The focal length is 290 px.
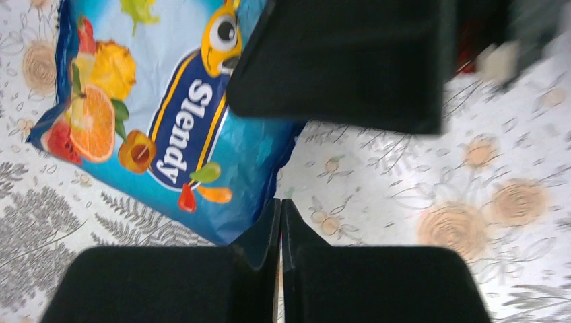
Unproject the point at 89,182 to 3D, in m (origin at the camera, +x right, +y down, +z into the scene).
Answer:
(-0.161, 0.014, 0.233)

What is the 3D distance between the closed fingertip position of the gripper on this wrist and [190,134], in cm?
6.3

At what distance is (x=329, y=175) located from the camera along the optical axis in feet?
0.64

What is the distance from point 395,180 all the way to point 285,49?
0.13 metres

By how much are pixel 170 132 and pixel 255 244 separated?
10.4 cm

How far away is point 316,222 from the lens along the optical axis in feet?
0.66

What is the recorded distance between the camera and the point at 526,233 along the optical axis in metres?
0.17

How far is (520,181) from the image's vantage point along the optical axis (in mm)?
172

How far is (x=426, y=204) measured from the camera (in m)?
0.18

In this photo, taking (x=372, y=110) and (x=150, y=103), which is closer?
(x=372, y=110)

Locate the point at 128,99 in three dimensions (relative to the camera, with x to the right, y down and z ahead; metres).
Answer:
(-0.092, -0.038, 0.168)

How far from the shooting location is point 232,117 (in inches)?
6.07

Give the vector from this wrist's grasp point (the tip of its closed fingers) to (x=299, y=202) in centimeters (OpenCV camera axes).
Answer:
(1.1, 0.8, 5.2)

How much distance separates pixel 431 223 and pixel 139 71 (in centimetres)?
20.2

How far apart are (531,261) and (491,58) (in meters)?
0.16

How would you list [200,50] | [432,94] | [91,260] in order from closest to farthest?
[91,260] < [432,94] < [200,50]

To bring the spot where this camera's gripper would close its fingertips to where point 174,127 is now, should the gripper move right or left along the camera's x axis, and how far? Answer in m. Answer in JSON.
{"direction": "left", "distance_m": 0.060}

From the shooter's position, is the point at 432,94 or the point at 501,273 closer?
the point at 432,94

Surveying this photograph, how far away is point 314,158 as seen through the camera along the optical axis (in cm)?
19.5

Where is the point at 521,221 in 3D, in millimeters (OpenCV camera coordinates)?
(143, 35, 175)

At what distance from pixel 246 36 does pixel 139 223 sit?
16.8cm

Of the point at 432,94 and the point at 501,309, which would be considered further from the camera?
the point at 501,309

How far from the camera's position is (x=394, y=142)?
18.4cm

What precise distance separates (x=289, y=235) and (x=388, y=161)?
0.383 ft

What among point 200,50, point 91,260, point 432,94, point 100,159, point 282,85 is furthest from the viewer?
point 100,159

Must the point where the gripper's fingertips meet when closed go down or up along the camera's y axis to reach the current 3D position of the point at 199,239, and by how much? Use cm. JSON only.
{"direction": "down", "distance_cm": 3.8}

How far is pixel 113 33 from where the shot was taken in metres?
0.17
